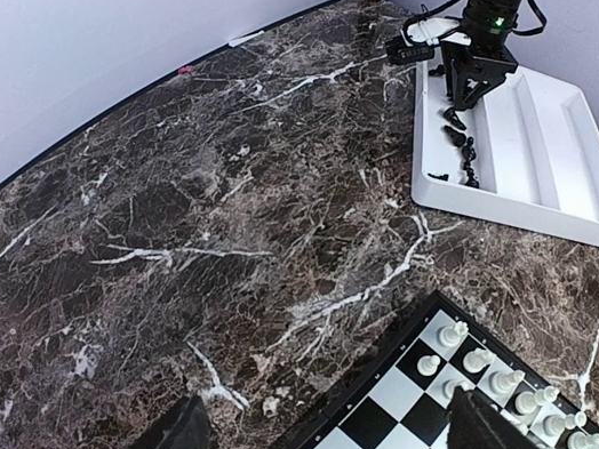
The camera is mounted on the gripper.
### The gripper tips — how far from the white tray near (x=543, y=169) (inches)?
~16.9 in

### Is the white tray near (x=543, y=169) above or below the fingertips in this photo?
above

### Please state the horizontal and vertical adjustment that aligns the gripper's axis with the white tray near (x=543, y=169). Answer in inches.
right: 10.3 in and down: 1.5 in

